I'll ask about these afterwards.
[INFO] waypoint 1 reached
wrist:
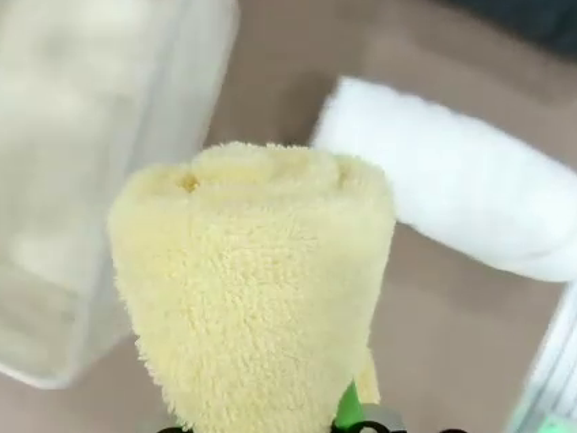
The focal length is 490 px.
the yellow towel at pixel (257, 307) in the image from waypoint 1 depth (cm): 9.1
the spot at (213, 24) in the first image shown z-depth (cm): 29.6
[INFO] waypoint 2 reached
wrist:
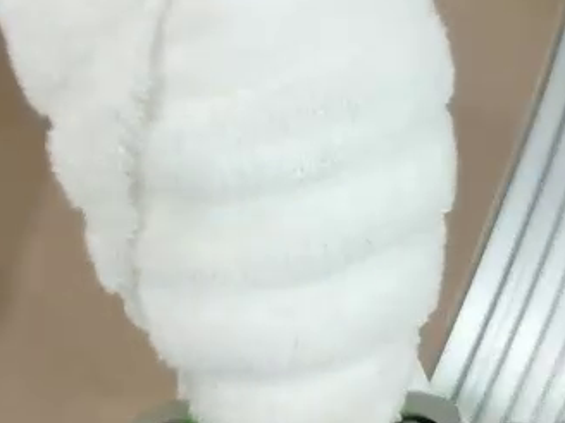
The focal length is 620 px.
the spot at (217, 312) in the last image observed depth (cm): 9.2
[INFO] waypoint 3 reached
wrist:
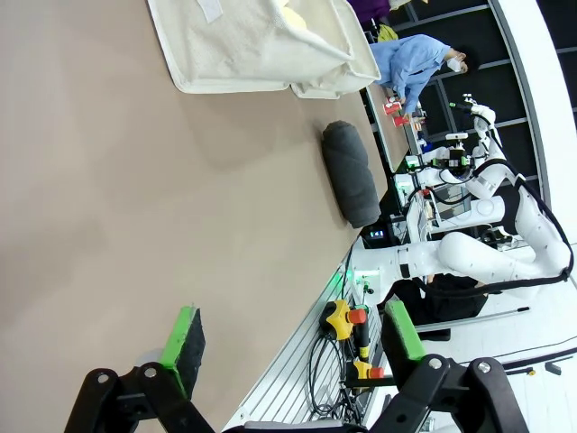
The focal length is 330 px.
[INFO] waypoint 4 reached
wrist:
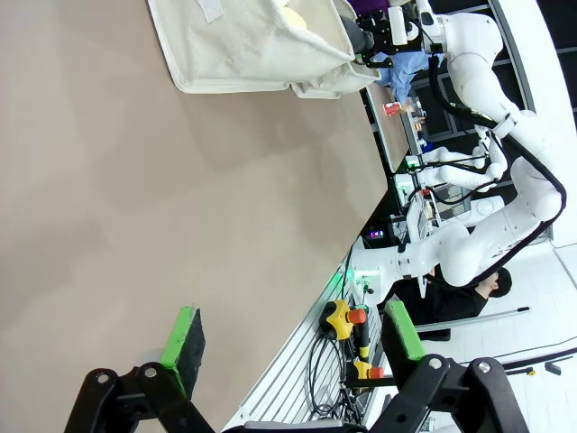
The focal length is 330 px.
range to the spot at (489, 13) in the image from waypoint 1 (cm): 32.7
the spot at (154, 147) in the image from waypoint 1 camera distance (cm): 26.9
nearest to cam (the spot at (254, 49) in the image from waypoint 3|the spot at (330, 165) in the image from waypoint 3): spot at (254, 49) in the image from waypoint 3
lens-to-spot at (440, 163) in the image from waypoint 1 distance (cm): 29.8
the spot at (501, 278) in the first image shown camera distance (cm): 37.2
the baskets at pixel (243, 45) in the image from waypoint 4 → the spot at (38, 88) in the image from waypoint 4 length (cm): 18.7
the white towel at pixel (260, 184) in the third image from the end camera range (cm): 8.6
